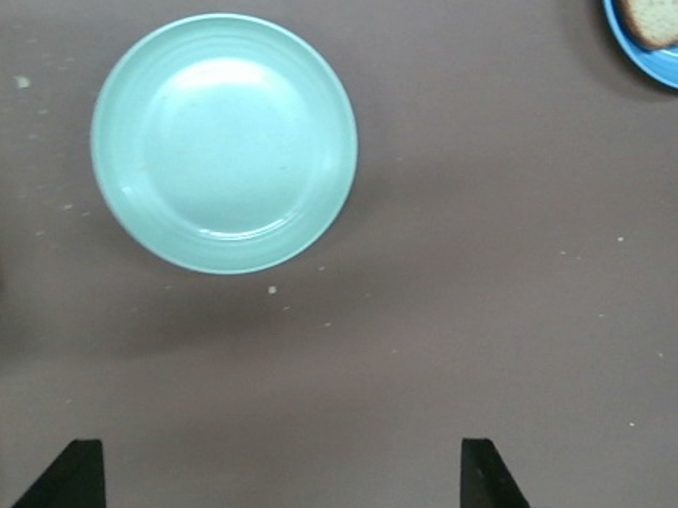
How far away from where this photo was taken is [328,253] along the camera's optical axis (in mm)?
516

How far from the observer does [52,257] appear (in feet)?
1.594

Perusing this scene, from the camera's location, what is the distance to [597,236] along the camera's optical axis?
1.784ft

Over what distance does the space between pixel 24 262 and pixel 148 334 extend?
11.7 centimetres

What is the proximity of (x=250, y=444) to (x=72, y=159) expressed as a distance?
0.295 metres

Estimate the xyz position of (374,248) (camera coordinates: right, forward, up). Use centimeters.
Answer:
(3.0, 52.0, 0.5)

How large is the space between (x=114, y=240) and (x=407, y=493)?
36.4 centimetres

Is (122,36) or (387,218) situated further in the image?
(387,218)

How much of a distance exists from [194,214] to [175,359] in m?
0.132

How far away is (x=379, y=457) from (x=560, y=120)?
347 mm

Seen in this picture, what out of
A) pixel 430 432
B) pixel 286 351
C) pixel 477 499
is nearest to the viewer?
pixel 477 499

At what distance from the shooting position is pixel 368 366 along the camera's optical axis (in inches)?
21.74

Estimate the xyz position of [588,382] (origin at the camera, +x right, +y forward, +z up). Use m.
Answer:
(0.238, 0.587, -0.122)

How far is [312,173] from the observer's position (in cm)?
48.5

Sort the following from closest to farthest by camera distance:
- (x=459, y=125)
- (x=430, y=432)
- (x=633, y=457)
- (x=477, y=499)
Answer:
(x=477, y=499)
(x=459, y=125)
(x=430, y=432)
(x=633, y=457)

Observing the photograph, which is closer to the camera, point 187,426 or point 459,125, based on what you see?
point 459,125

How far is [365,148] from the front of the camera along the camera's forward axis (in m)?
0.494

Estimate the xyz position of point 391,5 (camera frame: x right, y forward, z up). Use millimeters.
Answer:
(41, 464, 195)

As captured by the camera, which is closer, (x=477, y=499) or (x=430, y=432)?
(x=477, y=499)

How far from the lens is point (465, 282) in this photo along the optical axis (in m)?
0.540

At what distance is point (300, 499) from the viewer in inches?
22.98

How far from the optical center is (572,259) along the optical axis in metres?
0.547

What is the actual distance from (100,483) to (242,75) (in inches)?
14.33
